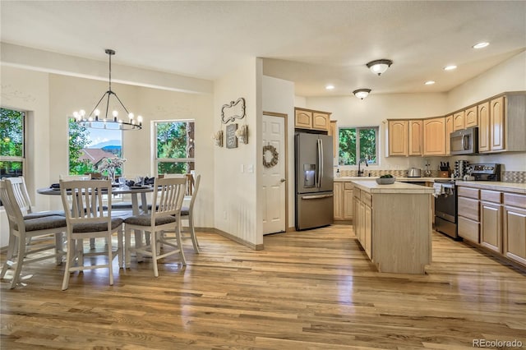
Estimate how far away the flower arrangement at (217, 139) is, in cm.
468.8
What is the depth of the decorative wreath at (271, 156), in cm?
470.3
